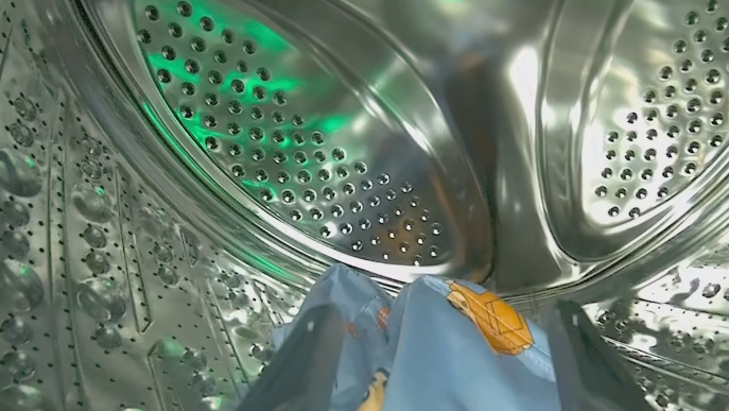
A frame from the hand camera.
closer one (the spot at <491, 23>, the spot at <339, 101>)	spot at <491, 23>
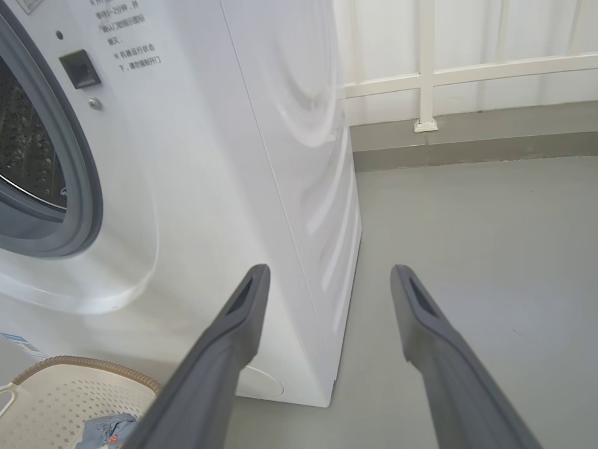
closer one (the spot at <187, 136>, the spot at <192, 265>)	spot at <187, 136>
